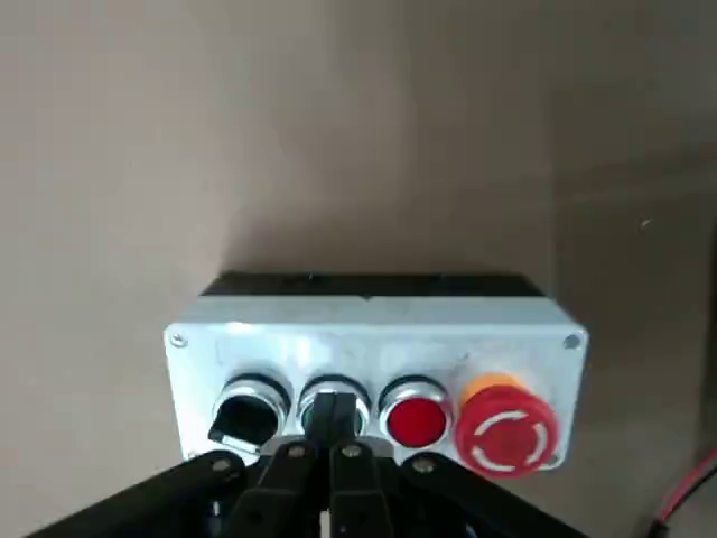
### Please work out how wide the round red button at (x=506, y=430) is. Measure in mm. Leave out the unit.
37

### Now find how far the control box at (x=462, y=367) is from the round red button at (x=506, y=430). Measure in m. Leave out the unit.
0.029

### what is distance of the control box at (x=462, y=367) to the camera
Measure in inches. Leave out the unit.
6.9

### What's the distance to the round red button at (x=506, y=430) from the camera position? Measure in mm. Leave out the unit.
159

